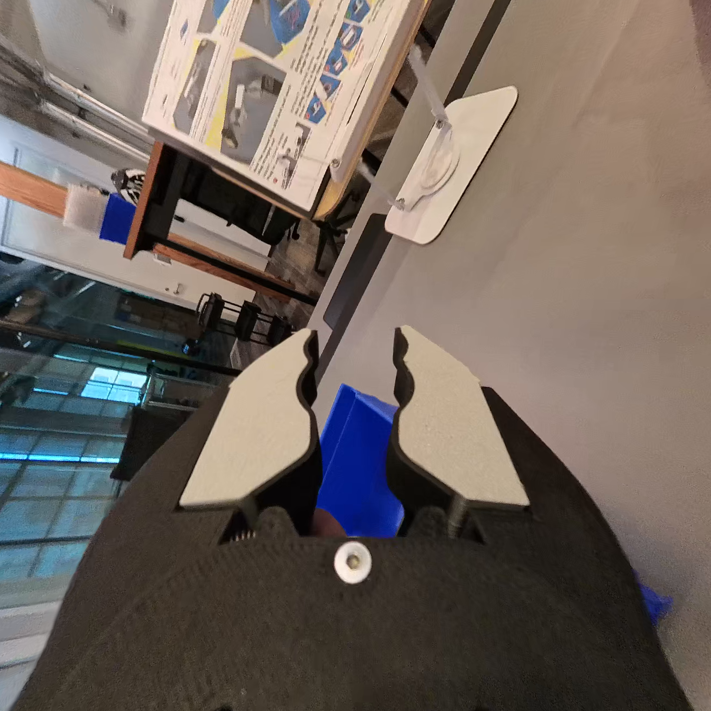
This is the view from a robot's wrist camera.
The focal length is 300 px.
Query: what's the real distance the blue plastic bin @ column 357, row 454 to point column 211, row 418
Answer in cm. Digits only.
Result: 34.5
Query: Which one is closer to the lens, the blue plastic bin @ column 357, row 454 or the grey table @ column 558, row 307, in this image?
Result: grey table
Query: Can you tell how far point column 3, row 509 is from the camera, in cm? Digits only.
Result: 391.6
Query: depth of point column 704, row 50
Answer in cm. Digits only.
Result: 24.7
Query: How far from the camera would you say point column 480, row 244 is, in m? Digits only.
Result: 0.384
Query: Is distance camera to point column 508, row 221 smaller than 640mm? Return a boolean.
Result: True
